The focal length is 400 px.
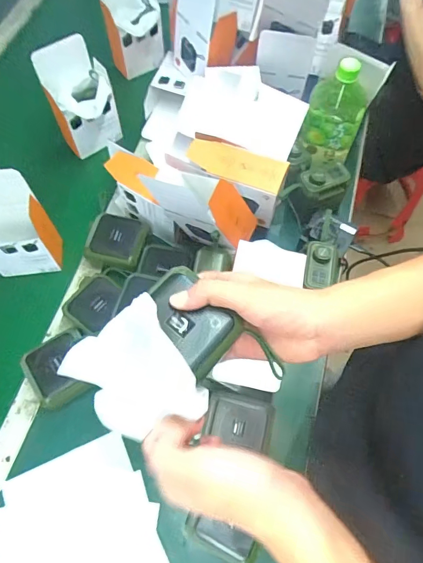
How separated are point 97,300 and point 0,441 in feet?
0.795

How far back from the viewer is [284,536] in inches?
10.11

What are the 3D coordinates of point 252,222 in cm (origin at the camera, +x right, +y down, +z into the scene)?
(6.1, -8.9, 60.1)

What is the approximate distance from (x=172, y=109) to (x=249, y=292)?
0.612 metres

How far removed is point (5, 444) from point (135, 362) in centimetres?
34.7

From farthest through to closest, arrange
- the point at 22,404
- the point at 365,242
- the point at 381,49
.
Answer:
the point at 365,242 → the point at 381,49 → the point at 22,404

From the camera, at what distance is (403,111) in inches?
40.57

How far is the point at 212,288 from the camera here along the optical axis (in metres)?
0.333

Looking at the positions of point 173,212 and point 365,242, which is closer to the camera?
point 173,212

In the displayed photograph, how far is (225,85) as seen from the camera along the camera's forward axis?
29.08 inches

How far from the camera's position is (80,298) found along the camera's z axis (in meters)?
0.602

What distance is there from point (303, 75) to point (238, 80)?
0.122 m

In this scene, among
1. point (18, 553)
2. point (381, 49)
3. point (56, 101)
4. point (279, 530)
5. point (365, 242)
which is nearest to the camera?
point (279, 530)

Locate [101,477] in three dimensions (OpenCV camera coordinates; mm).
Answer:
(-152, 272, 551)

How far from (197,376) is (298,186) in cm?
42.2

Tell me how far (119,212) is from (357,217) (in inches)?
39.05

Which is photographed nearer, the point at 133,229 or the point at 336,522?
the point at 336,522

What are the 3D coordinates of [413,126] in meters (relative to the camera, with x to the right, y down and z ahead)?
(0.549, -0.422, 1.081)

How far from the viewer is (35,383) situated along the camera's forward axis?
21.59 inches

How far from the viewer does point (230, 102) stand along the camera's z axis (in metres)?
0.770

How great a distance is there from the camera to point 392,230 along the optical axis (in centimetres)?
154.1

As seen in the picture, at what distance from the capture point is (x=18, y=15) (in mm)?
995

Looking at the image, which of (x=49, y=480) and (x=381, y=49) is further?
(x=381, y=49)
